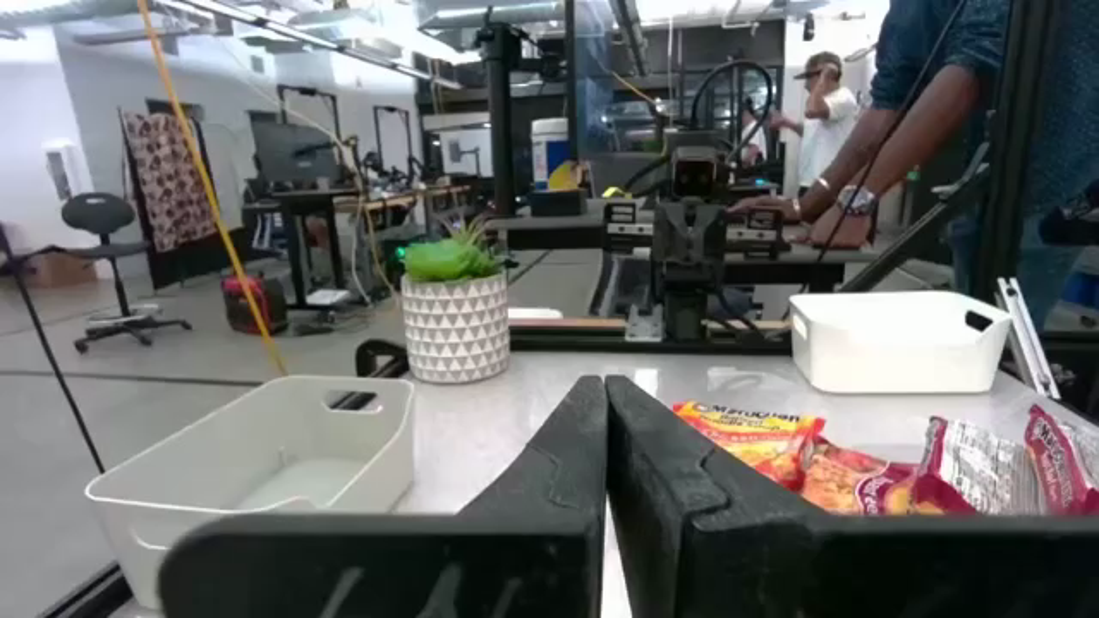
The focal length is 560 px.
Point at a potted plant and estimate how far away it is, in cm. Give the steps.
Position in the image: (452, 284)
Edge pixels: (402, 304), (505, 298)
Apparent size = √((505 - 402)² + (304 - 298)²) = 103 px
Physical size ≈ 12.4 cm
Depth = focal length × physical size / apparent size = 560 × 12.4 / 103 = 67.4 cm
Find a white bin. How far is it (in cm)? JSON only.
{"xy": [883, 342], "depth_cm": 56.7}
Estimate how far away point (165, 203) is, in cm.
514.2
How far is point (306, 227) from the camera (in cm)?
430.3
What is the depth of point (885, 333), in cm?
59.2
